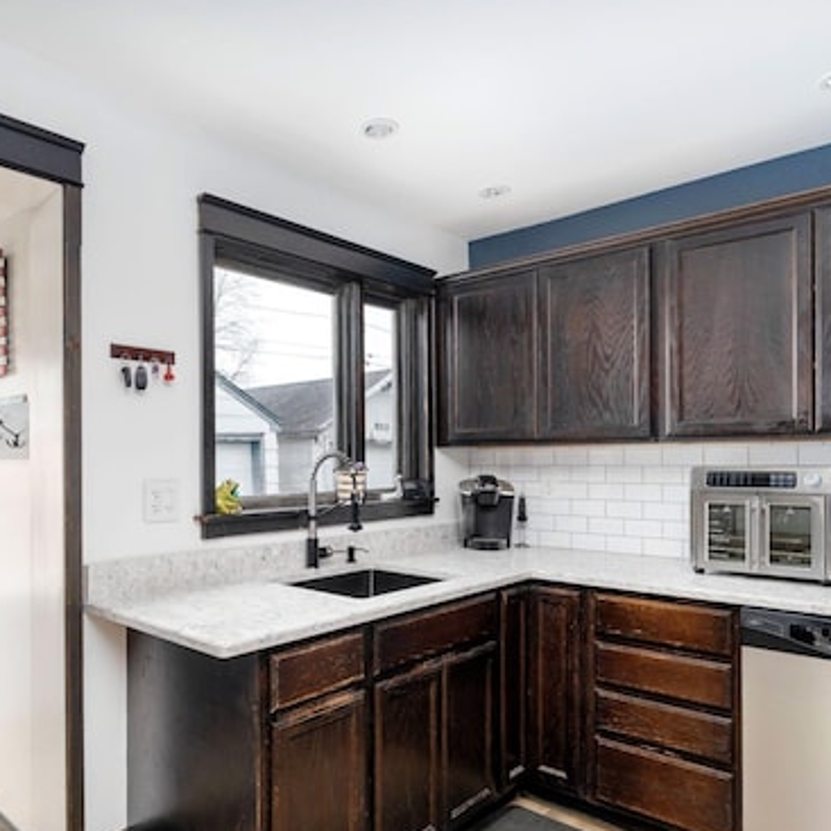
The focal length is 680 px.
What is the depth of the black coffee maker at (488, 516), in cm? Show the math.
Opposite edges: (488, 474), (488, 550)
True span ≈ 38.4 cm
Span in the image = 550 − 474 = 76 px
Distance from the camera = focal length × true span / span in the image = 680 × 38.4 / 76 = 343.6 cm
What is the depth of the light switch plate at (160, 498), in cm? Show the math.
Opposite edges: (160, 478), (160, 523)
True span ≈ 15.6 cm
Span in the image = 523 − 478 = 45 px
Distance from the camera = focal length × true span / span in the image = 680 × 15.6 / 45 = 235.7 cm
